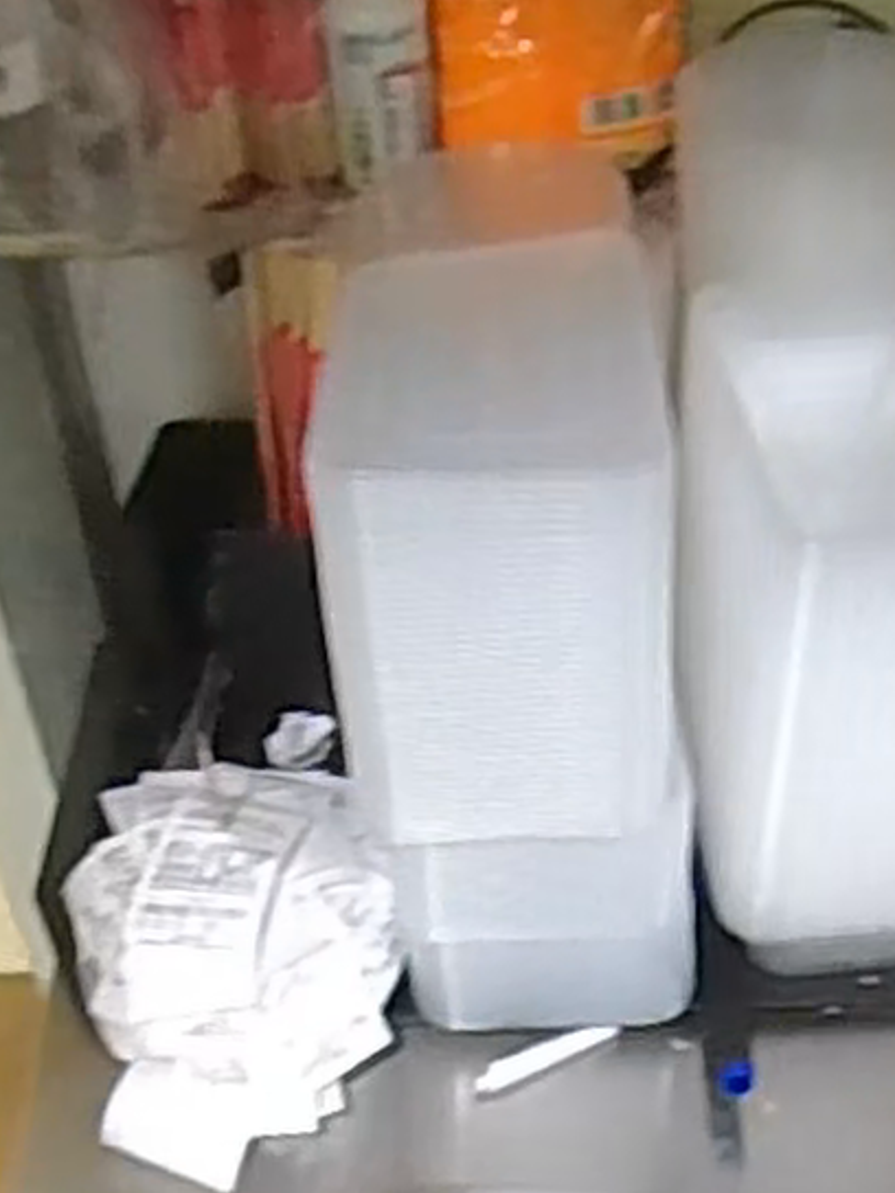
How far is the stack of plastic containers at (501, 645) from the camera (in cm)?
65.2
